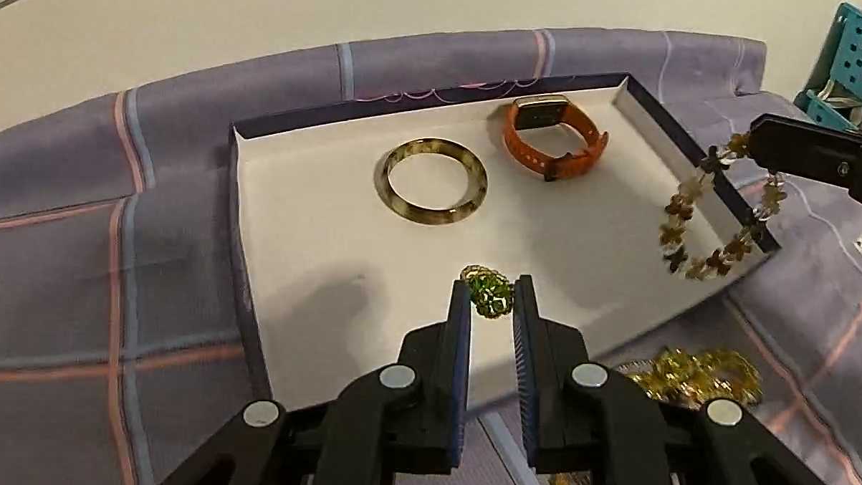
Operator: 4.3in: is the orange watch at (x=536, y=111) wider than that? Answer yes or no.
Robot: no
